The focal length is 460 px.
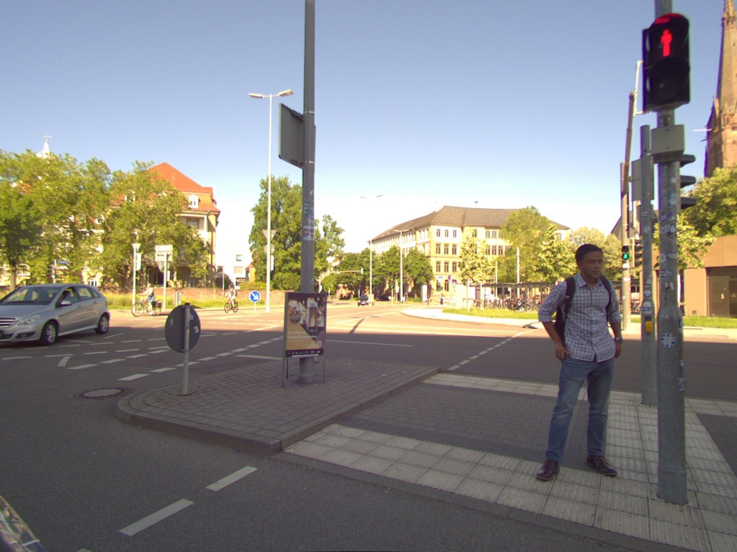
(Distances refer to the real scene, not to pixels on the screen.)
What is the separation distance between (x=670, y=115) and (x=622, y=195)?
16.2m

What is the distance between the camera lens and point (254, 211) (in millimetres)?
78581

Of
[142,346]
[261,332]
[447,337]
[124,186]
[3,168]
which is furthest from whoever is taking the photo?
[124,186]

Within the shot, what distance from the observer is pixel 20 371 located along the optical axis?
8114 millimetres

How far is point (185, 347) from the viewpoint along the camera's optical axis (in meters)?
11.5

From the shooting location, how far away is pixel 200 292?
64.5 meters

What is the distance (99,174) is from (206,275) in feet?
61.6

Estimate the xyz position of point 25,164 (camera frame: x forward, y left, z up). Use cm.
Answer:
(5888, 4485, 1408)

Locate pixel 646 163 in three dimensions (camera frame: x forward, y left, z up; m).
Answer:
(5.95, -3.54, 1.39)

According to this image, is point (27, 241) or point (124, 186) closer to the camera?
point (27, 241)

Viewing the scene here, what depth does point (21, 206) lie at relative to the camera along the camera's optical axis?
41.4 meters

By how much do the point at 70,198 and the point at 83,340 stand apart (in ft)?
181

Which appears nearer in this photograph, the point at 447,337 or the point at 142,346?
the point at 142,346

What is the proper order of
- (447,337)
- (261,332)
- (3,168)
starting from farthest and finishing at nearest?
(3,168) > (261,332) > (447,337)

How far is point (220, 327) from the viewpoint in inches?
671

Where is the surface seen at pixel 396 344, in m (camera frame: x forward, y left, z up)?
(12.10, -0.72, -1.75)

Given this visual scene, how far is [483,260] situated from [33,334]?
89.0 ft

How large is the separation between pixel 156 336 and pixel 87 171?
55.5 m

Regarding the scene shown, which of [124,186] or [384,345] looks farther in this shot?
[124,186]

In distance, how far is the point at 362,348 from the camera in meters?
11.1

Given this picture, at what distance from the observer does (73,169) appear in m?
59.5

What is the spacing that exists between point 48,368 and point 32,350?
353 cm

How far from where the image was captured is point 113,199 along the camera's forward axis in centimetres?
5802
